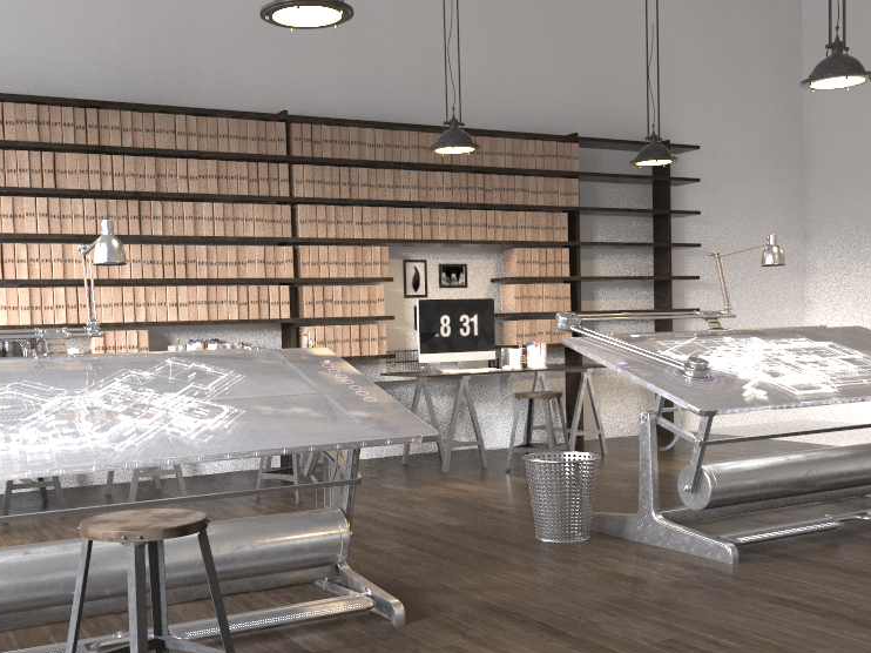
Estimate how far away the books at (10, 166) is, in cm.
626.8
